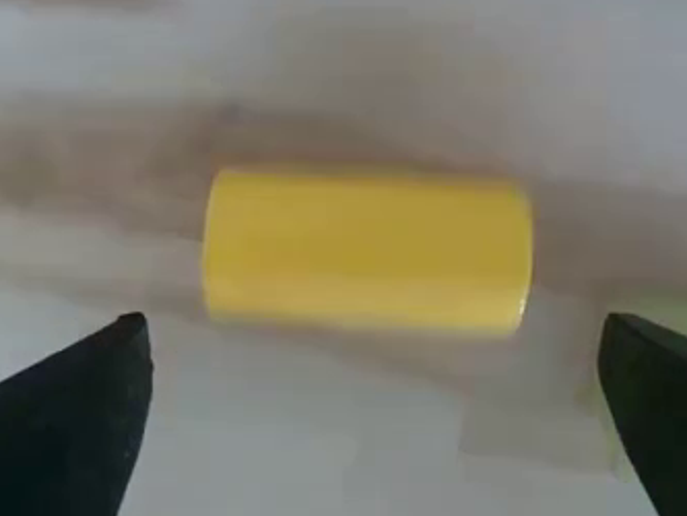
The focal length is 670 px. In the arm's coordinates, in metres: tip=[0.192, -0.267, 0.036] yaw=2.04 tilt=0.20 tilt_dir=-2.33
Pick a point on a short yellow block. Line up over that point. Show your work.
Short yellow block: pixel (368, 248)
Going straight down, the gripper lands at: (377, 315)
Offset right in the image ≈ -0.003 m
Offset up in the image ≈ 0.013 m
Image right, in the arm's axes = (cos(yaw), sin(yaw)) = (cos(2.04), sin(2.04)) = (-0.452, 0.892)
Image up, in the arm's axes = (-sin(yaw), cos(yaw)) = (-0.892, -0.452)
Move = offset right × image right + offset up × image up = -0.003 × (-0.452, 0.892) + 0.013 × (-0.892, -0.452) = (-0.010, -0.009) m
Goal = tip + move = (0.192, -0.267) + (-0.010, -0.009) = (0.182, -0.276) m
Length of the move = √((-0.010)² + (-0.009)²) = 0.013 m
Lined up before moving (within 0.02 m)? 0.013 < 0.02, so yes
